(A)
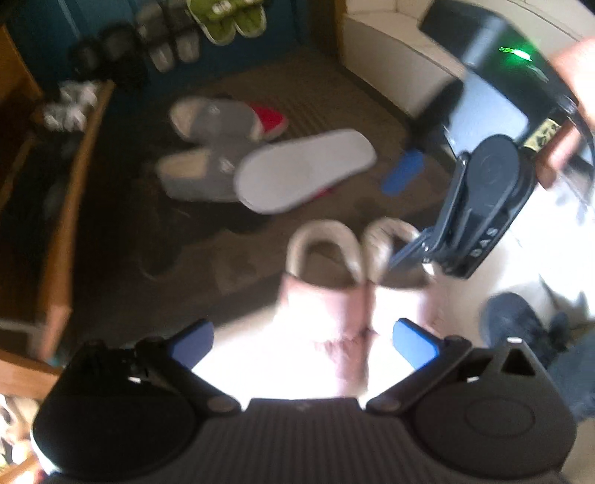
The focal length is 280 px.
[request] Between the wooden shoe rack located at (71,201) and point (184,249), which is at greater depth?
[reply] That's point (184,249).
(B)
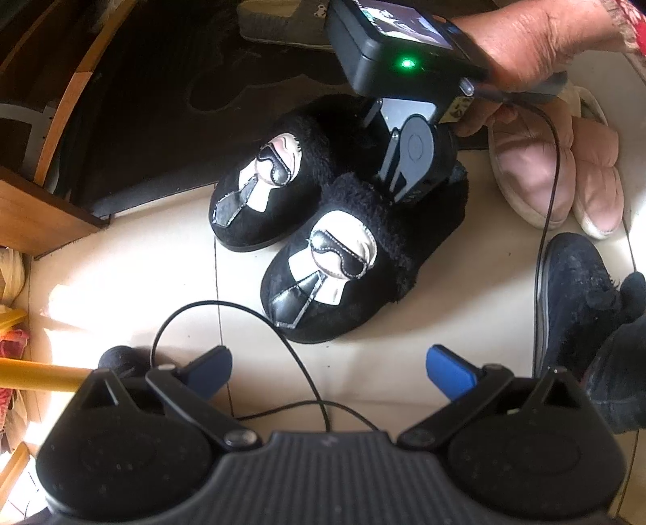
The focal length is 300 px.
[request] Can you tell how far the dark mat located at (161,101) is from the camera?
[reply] Depth: 38.2 cm.
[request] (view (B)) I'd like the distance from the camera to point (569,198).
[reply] I'd estimate 26.8 cm.
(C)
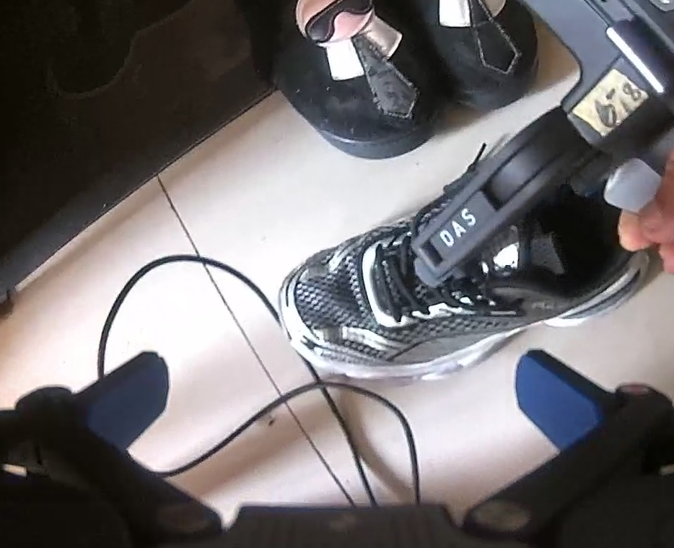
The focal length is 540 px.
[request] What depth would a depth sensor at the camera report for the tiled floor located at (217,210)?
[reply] Estimated at 41.3 cm.
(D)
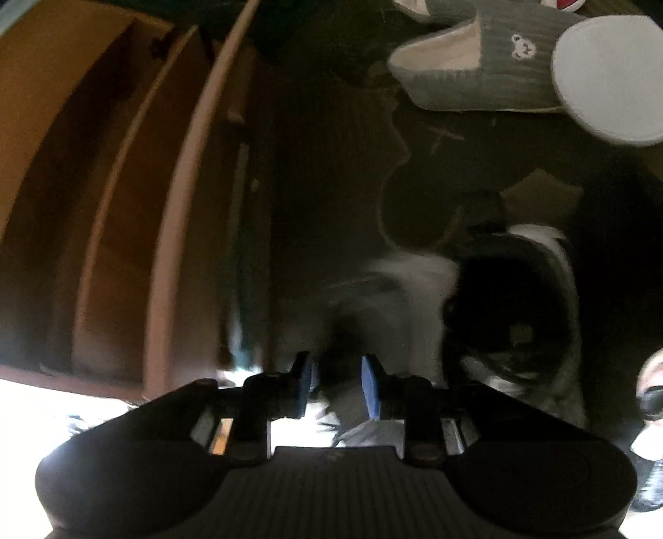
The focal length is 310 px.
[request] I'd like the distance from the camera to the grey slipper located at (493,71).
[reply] The camera is 18.7 cm from the grey slipper located at (493,71).
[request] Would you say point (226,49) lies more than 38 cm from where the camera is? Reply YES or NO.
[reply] NO.
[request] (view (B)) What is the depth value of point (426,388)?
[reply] Looks like 29.2 cm.
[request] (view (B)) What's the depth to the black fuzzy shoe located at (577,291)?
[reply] 23.8 cm from the camera.
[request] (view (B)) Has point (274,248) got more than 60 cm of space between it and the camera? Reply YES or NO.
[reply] NO.
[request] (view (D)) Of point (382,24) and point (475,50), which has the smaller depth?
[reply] Pretty sure it's point (475,50).
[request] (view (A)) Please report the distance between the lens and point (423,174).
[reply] It's roughly 48.1 cm from the lens.
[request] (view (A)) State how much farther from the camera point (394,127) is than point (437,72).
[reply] Point (394,127) is 14.5 cm farther back.
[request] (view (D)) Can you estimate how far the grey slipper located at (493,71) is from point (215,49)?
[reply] roughly 50.4 cm
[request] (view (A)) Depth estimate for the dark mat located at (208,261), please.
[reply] Close to 44.5 cm.
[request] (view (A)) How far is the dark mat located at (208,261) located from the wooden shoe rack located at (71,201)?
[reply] Close to 24.8 cm.
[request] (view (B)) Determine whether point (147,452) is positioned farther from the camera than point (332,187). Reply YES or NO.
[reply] NO.
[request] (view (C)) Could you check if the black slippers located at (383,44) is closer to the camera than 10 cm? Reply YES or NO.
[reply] NO.
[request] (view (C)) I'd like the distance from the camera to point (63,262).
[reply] It's 42.9 cm away.
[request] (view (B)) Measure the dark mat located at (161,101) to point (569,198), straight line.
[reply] About 61.5 cm, straight-line.
